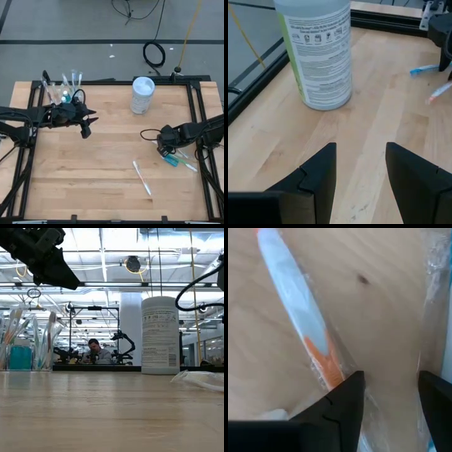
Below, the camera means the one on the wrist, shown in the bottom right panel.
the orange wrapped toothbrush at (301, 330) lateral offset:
Left by 4.6 cm
